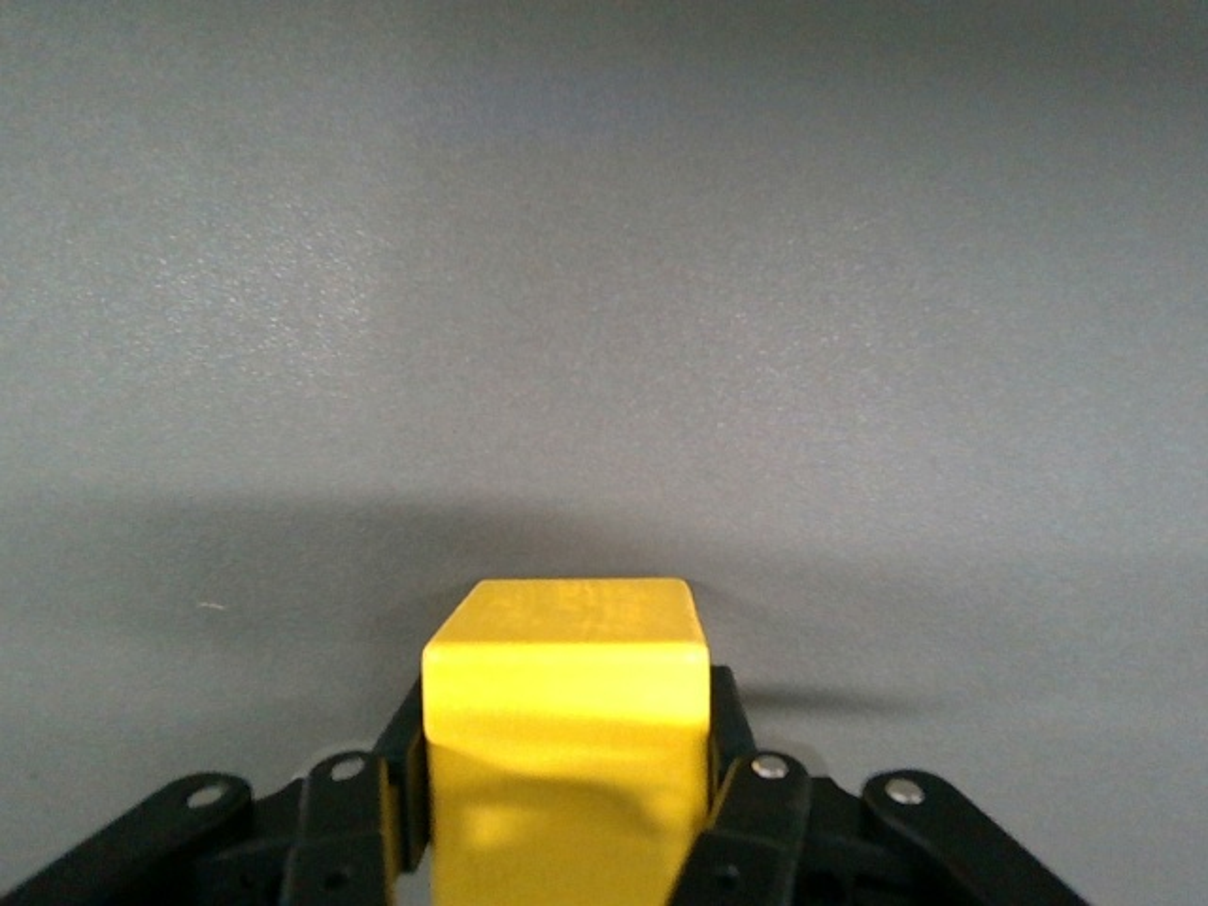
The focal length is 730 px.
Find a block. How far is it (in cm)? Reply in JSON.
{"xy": [563, 684], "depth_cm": 12.1}
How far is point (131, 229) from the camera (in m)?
0.168
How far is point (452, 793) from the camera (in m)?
0.121
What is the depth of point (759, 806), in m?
0.105
